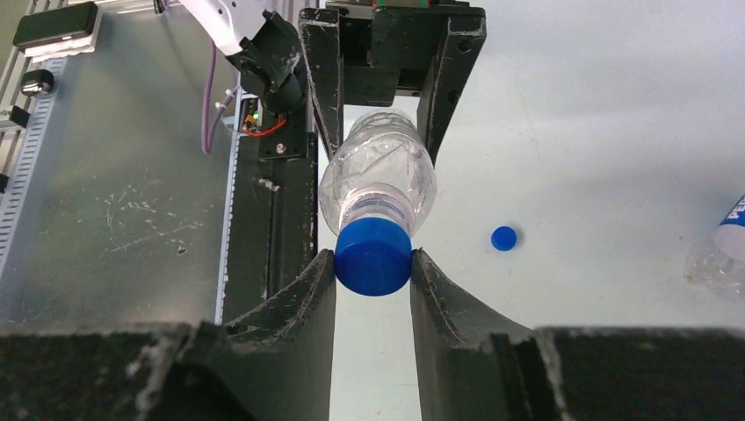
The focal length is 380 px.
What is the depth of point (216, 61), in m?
0.64
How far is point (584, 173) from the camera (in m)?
0.50
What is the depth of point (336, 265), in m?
0.13
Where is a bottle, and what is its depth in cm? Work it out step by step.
Position in the image: (379, 181)
Endpoints: (321, 183), (425, 216)
Size in the image = √((425 - 321)² + (216 - 183)²) = 109 px
Physical size ≈ 5.1 cm
Depth = focal length · physical size / size in the image = 380 · 5.1 / 109 = 17.8 cm
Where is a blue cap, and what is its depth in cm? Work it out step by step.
Position in the image: (373, 243)
Endpoints: (373, 217), (373, 296)
Size in the image = 296 - 217 = 79 px
Physical size ≈ 2.8 cm
Depth = focal length · physical size / size in the image = 380 · 2.8 / 79 = 13.5 cm
